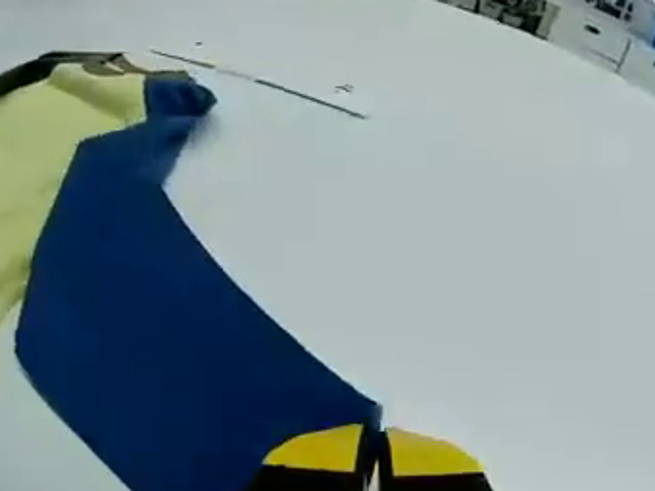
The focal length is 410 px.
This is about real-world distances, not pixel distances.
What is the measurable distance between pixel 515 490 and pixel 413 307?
0.10 m

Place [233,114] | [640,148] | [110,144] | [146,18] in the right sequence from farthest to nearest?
1. [146,18]
2. [640,148]
3. [233,114]
4. [110,144]

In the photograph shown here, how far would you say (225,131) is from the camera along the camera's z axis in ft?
0.95

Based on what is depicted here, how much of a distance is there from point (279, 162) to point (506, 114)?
0.24 metres

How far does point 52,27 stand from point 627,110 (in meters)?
0.93

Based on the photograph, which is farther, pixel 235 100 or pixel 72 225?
pixel 235 100

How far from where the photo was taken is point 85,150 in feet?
0.77

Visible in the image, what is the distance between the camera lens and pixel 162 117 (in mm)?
274

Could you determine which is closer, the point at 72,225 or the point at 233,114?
the point at 72,225

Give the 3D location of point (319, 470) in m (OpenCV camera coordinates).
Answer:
(-0.003, 0.051, 0.081)

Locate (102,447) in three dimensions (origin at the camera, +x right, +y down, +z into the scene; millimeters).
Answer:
(-95, 84, 135)

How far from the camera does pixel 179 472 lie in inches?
5.02

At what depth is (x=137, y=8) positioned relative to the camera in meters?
0.53

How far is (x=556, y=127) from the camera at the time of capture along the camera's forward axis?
366 mm

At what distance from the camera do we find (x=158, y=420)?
13.8 cm

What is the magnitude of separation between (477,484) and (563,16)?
85.97 inches

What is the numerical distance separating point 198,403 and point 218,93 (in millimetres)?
274

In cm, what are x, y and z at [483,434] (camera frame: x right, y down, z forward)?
(6.6, 8.3, 15.3)

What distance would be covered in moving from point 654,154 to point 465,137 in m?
0.30

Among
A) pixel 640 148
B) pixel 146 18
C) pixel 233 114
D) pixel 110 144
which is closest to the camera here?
pixel 110 144

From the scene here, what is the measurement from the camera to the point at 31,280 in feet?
0.58

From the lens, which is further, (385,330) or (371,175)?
(371,175)

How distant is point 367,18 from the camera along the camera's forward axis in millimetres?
531
